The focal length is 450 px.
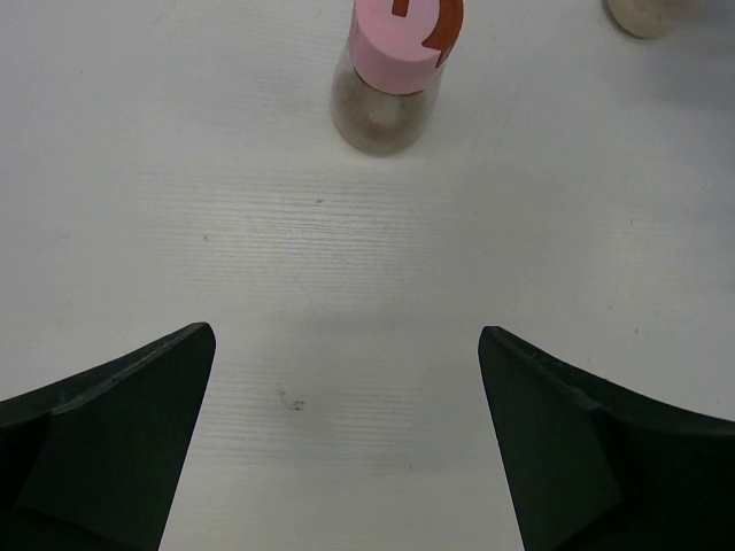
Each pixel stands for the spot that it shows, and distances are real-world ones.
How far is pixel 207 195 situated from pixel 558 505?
253mm

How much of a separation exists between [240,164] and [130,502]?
0.728ft

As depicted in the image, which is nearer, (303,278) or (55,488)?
(55,488)

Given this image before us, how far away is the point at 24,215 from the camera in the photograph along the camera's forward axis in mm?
269

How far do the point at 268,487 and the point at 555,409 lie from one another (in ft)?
0.767

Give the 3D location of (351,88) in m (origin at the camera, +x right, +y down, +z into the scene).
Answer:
(-0.005, -0.102, 0.234)

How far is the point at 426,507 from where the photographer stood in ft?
0.941

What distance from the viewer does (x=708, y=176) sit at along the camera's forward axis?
308 mm

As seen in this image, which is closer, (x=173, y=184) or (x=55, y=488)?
(x=55, y=488)

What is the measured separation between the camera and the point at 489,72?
0.971ft

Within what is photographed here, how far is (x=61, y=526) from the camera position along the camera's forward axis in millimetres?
77

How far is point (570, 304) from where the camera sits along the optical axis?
298 millimetres

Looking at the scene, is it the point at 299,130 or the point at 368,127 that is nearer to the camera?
the point at 368,127

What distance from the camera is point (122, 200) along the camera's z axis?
27.4 centimetres

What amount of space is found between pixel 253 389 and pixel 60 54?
238mm

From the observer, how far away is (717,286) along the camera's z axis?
1.008ft

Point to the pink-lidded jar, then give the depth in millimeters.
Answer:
(397, 63), 187 millimeters

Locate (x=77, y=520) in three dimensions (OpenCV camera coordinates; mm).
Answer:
(-51, 43, 80)
